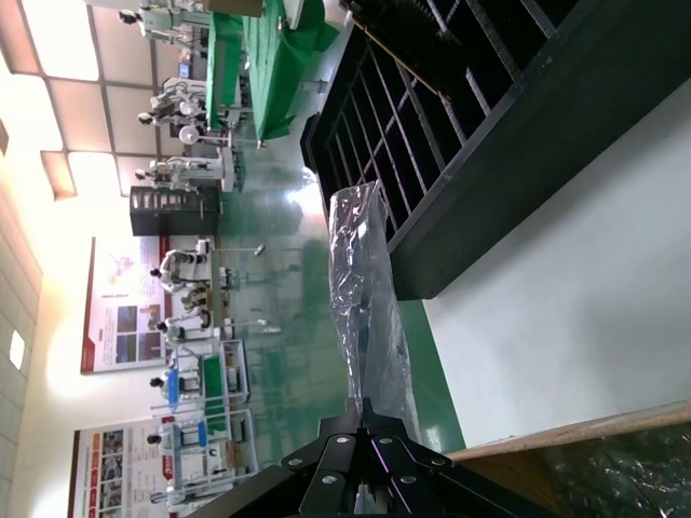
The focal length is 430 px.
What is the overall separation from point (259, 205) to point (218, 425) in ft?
11.208

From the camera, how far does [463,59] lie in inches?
16.56

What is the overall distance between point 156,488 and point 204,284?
3.997 meters

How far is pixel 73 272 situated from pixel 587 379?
8.862m

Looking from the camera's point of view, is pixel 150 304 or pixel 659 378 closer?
pixel 659 378

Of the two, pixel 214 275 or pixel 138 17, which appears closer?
pixel 214 275

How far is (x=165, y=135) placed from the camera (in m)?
7.587

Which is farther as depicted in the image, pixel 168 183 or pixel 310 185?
pixel 168 183

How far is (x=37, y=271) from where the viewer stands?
7237 mm

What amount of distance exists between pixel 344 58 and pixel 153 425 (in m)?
7.685

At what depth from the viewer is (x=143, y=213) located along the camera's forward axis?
298.72 inches

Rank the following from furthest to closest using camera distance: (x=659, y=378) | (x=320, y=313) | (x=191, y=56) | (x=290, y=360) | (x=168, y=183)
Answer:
(x=168, y=183) → (x=191, y=56) → (x=290, y=360) → (x=320, y=313) → (x=659, y=378)

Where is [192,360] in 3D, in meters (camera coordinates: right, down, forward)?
(-2.394, 1.662, 6.747)

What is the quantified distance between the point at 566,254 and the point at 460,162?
0.564ft

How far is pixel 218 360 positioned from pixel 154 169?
3.104 m

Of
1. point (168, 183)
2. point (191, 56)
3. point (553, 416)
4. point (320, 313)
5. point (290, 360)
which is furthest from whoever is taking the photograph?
point (168, 183)

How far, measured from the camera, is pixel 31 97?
6.478 metres

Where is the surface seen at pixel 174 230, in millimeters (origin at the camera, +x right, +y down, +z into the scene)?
(-3183, -502, 7999)

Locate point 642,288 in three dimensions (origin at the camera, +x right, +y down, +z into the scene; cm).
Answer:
(27.1, 2.9, 37.8)

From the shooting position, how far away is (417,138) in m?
0.518

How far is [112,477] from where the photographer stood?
650.4cm

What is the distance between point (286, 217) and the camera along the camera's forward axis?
14.807ft

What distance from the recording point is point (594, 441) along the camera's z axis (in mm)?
398
